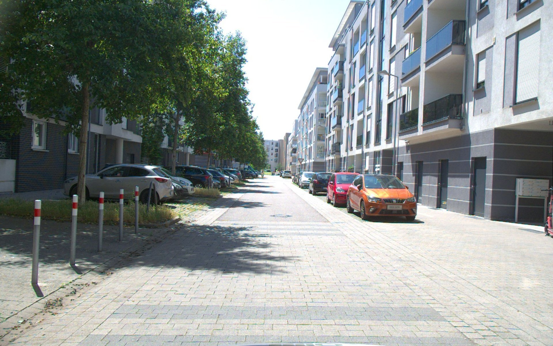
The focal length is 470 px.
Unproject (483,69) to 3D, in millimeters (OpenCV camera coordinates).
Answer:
(7543, -3559, 17303)

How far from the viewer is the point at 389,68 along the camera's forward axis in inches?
1224

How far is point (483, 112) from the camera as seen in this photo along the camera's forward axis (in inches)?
669

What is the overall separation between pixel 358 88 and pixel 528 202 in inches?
1055

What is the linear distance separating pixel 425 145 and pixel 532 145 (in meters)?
7.20

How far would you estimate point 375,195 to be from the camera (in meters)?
14.9

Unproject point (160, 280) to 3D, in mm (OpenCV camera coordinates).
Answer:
(-1686, 1466, 6523)

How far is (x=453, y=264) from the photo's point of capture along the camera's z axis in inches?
314

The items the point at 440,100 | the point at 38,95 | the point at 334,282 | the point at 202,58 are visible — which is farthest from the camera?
the point at 440,100

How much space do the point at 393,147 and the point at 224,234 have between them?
20.2 metres

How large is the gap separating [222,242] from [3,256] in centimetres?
403

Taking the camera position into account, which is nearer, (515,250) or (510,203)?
(515,250)

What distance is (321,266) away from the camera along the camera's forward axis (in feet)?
24.9

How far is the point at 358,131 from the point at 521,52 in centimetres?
2686

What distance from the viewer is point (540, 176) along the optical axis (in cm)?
1614

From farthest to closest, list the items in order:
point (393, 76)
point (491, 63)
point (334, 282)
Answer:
point (393, 76), point (491, 63), point (334, 282)

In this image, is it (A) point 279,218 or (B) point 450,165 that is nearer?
(A) point 279,218

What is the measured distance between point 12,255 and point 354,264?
5.57 metres

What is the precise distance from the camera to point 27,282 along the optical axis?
19.6ft

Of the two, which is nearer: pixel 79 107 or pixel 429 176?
pixel 79 107

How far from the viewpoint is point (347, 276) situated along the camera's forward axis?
22.4 feet

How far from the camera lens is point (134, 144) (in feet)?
119

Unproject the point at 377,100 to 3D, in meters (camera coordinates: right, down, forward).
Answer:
(7.18, -4.92, 34.56)
